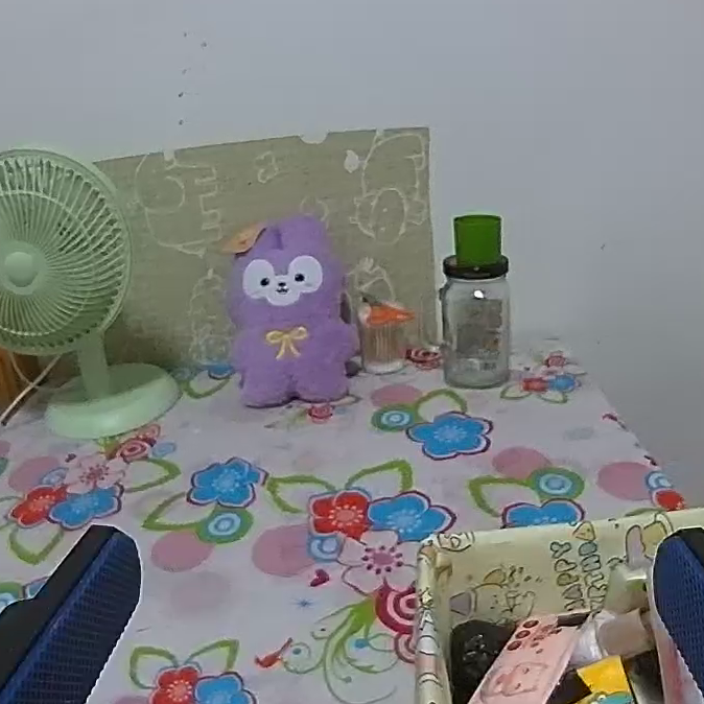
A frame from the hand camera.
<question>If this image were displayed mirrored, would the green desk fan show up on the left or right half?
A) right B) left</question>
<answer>A</answer>
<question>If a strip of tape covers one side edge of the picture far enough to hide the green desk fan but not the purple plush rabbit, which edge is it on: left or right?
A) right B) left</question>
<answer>B</answer>
